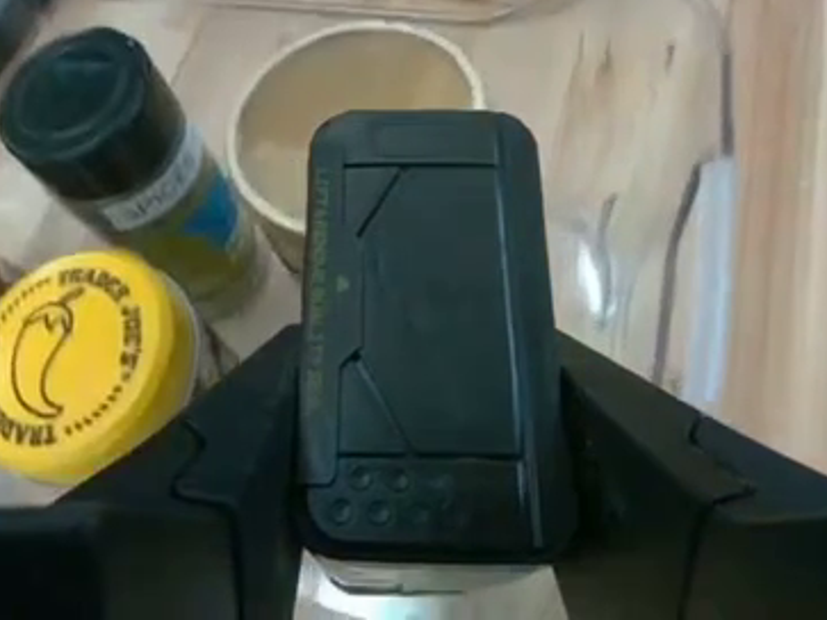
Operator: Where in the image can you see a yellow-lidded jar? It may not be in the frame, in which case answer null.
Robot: [78, 368]
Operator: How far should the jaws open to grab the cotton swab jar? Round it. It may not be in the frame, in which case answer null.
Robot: null
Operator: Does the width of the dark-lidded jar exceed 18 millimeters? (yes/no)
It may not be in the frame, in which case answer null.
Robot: Yes
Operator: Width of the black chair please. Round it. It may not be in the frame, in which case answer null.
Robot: null
